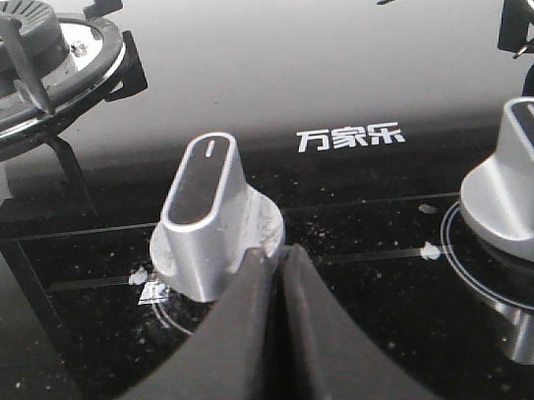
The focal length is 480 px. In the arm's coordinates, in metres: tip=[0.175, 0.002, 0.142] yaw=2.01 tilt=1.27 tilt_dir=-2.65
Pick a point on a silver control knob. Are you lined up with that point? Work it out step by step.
Silver control knob: pixel (211, 213)
Going straight down, the gripper lands at: (288, 362)
Gap right in the picture ≈ -0.016 m
Gap up in the picture ≈ 0.020 m
Picture right, in the arm's axes = (cos(yaw), sin(yaw)) = (cos(2.01), sin(2.01)) = (-0.425, 0.905)
Picture up, in the arm's axes = (-sin(yaw), cos(yaw)) = (-0.905, -0.425)
Move = gap right × picture right + gap up × picture up = -0.016 × (-0.425, 0.905) + 0.020 × (-0.905, -0.425) = (-0.011, -0.023) m
Goal = tip + move = (0.175, 0.002) + (-0.011, -0.023) = (0.164, -0.021) m
Distance to move = √((-0.011)² + (-0.023)²) = 0.025 m
Lined up (within 0.02 m)? 0.025 ≥ 0.02, so no
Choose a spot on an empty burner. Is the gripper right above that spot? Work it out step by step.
Empty burner: pixel (20, 57)
Going straight down, the gripper lands at: (288, 362)
Gap right in the picture ≈ -0.131 m
Gap up in the picture ≈ 0.151 m
Picture right, in the arm's axes = (cos(yaw), sin(yaw)) = (cos(2.01), sin(2.01)) = (-0.425, 0.905)
Picture up, in the arm's axes = (-sin(yaw), cos(yaw)) = (-0.905, -0.425)
Move = gap right × picture right + gap up × picture up = -0.131 × (-0.425, 0.905) + 0.151 × (-0.905, -0.425) = (-0.081, -0.183) m
Goal = tip + move = (0.175, 0.002) + (-0.081, -0.183) = (0.094, -0.181) m
Distance to move = √((-0.081)² + (-0.183)²) = 0.200 m
Lined up (within 0.02 m)? 0.200 ≥ 0.02, so no
